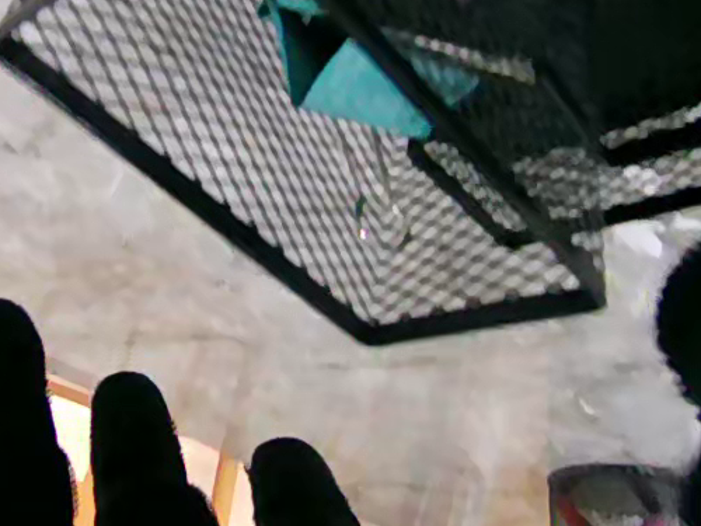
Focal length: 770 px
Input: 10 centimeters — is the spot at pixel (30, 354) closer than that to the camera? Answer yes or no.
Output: no
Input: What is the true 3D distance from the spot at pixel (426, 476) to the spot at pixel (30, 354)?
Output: about 45 centimeters
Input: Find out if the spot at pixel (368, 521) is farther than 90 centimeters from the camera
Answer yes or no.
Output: no
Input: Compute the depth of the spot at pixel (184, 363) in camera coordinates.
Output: about 45 centimeters
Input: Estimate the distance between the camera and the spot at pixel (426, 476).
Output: about 54 centimeters
